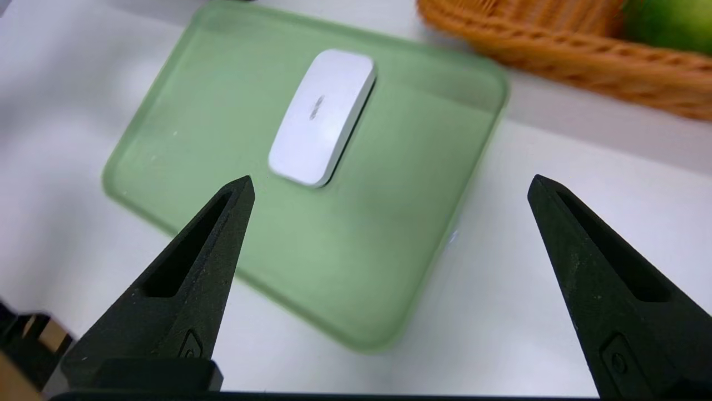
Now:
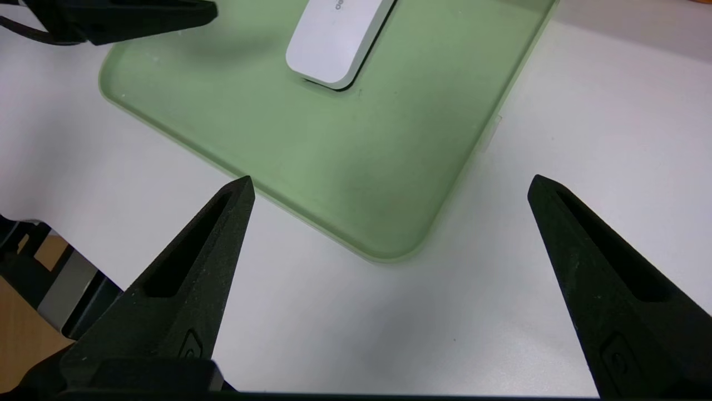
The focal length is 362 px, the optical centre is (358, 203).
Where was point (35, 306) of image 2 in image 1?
[39, 387]
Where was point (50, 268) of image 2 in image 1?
[54, 350]
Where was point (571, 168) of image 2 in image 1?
[532, 256]
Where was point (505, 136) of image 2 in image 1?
[471, 227]
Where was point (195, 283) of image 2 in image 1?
on the gripper
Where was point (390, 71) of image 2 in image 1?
[364, 167]
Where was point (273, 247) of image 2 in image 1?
[264, 337]
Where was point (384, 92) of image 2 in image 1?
[359, 187]
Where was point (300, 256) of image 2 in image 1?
[289, 346]
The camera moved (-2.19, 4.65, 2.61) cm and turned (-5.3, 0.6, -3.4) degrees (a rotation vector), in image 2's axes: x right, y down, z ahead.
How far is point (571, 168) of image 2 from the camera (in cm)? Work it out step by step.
Same point in image 1: (532, 256)
Lens distortion: small
Without the rotation = (532, 256) rotated by (5.3, -0.6, 3.4) degrees = (523, 232)
Disparity in y = 232 − 168 = 64 px
Pixels from centre = 232 − 203 = 29 px
Depth = (focal length × move down − pixels from centre × move ahead) ÷ disparity = (362 × 4.65 − 29 × 2.61) ÷ 64 = (1683.3 − 75.69) ÷ 64 = 1607.61 ÷ 64 = 25.1 cm
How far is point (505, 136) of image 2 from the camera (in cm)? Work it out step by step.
Same point in image 1: (471, 227)
Lens distortion: small
Without the rotation = (471, 227) rotated by (5.3, -0.6, 3.4) degrees = (466, 200)
Disparity in y = 200 − 136 = 64 px
Pixels from centre = 200 − 203 = -3 px
Depth = (focal length × move down − pixels from centre × move ahead) ÷ disparity = (362 × 4.65 − (-3) × 2.61) ÷ 64 = (1683.3 − (-7.83)) ÷ 64 = 1691.13 ÷ 64 = 26.4 cm
